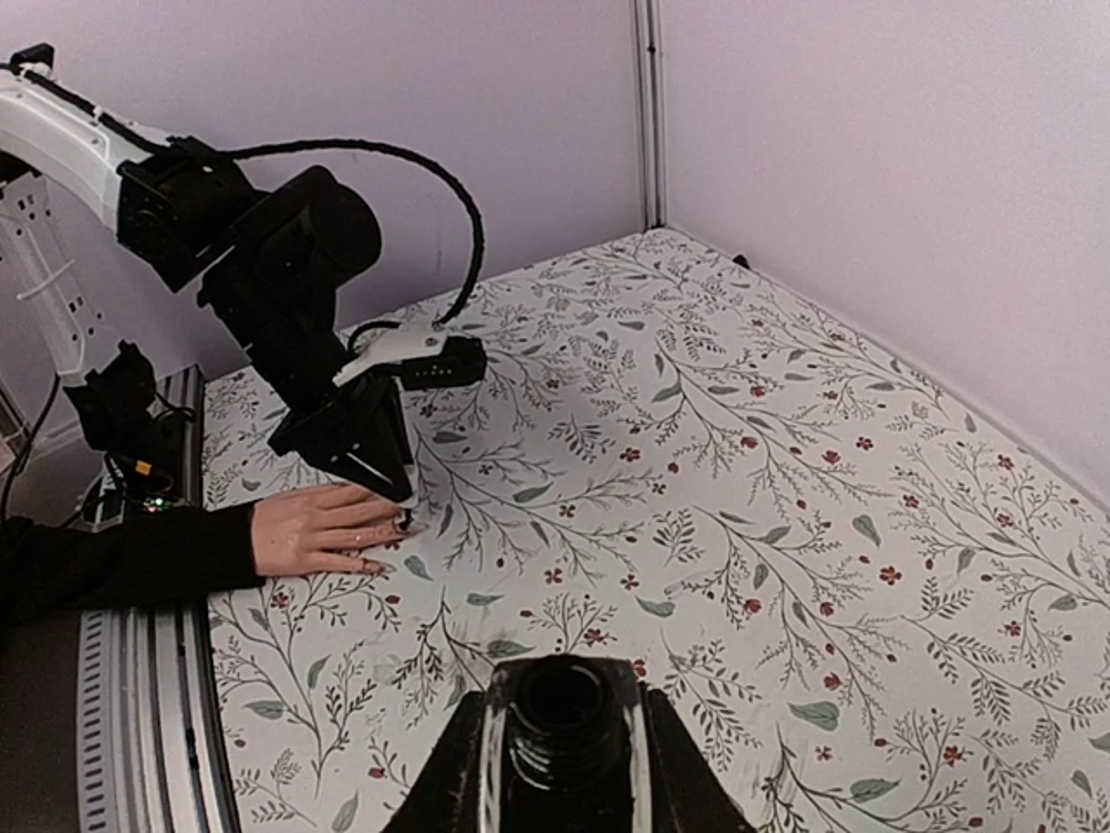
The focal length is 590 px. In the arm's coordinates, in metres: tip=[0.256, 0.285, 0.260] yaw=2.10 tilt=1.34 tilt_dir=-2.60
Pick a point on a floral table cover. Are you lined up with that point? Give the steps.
Floral table cover: at (691, 481)
Spot straight below the gripper: (564, 715)
Gap right in the image ≈ 0.088 m
Gap up in the image ≈ 0.291 m
Image right, in the arm's axes = (cos(yaw), sin(yaw)) = (cos(2.10), sin(2.10)) = (-0.505, 0.863)
Image up, in the arm's axes = (-sin(yaw), cos(yaw)) = (-0.863, -0.505)
Move = gap right · image right + gap up · image up = 0.088 · (-0.505, 0.863) + 0.291 · (-0.863, -0.505) = (-0.296, -0.071) m
Goal = tip + move = (0.256, 0.285) + (-0.296, -0.071) = (-0.040, 0.214) m
Length of the move = √((-0.296)² + (-0.071)²) = 0.304 m
Lined up (within 0.02 m)? 0.304 ≥ 0.02, so no
